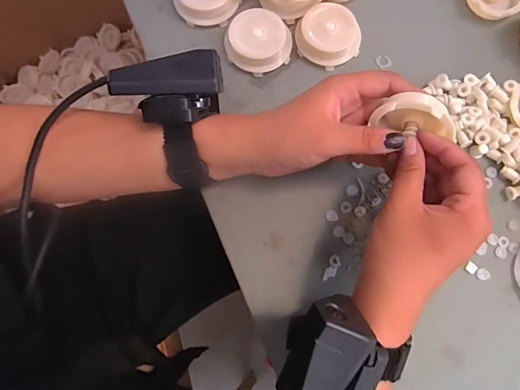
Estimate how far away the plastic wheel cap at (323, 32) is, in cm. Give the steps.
Edges: (327, 2), (327, 70)
Actual span ~ 6.1 cm
Span in the image = 70 - 2 = 68 px
Focal length ~ 390 px
Depth = focal length * actual span / span in the image = 390 * 6.1 / 68 = 35.0 cm
